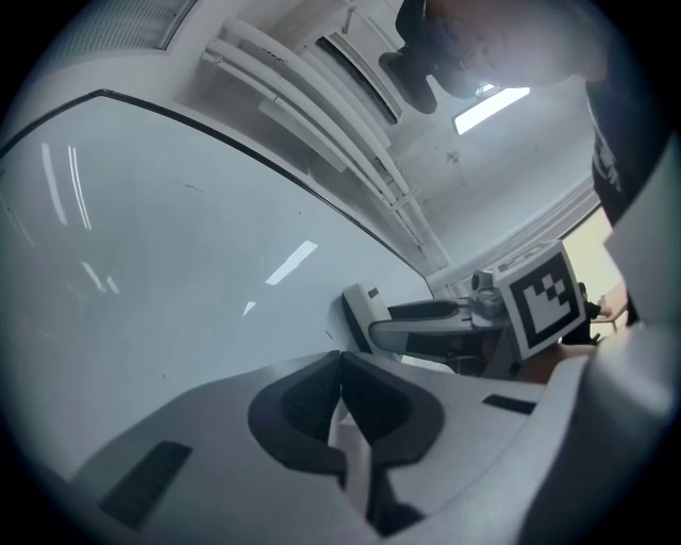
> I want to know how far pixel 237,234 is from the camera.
0.133 metres
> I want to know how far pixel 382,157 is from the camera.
1.185 metres
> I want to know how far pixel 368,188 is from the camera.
1.867 metres
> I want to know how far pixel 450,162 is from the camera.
1.661 metres
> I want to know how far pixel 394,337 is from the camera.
0.140 metres
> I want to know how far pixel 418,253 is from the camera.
2.397 metres
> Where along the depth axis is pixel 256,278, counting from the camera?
0.128 metres
